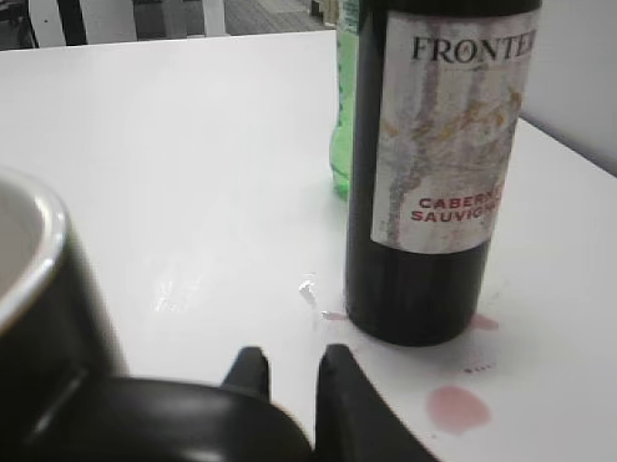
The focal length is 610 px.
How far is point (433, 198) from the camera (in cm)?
21.5
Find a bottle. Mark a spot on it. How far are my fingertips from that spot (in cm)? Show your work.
Where the fingertips would meet: pixel (295, 397), depth ≈ 12.1 cm
Bottle: pixel (444, 55), depth ≈ 18.9 cm
Forward = object depth − fingertip depth = 18.9 − 12.1 = 6.8 cm
Right of the fingertips ≈ 4.5 cm
Down from the fingertips ≈ -9.1 cm
Distance = √(forward² + right² + down²) = √(6.8² + 4.5² + (-9.1)²) = 12.2 cm
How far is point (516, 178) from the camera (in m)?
0.39
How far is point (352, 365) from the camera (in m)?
0.11
